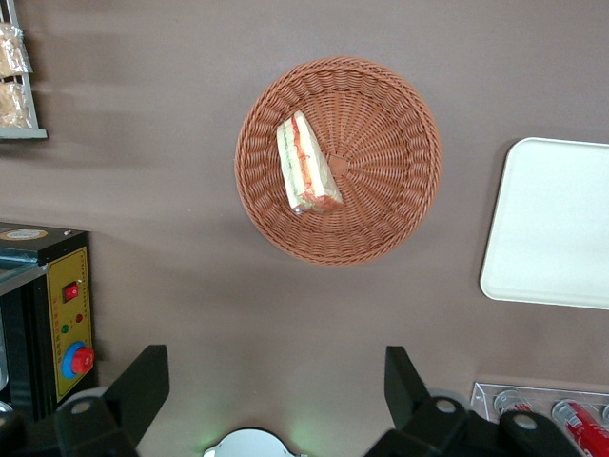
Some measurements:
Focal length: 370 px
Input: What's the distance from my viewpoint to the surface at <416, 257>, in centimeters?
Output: 61.3 cm, roughly.
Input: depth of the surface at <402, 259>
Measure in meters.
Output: About 0.614 m from the camera.
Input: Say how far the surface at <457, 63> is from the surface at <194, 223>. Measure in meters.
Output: Estimated: 0.474 m.
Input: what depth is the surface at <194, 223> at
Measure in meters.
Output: Its depth is about 0.610 m.
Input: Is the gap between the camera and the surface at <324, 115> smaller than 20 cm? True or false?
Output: False
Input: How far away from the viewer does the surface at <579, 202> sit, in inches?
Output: 22.8 in from the camera.
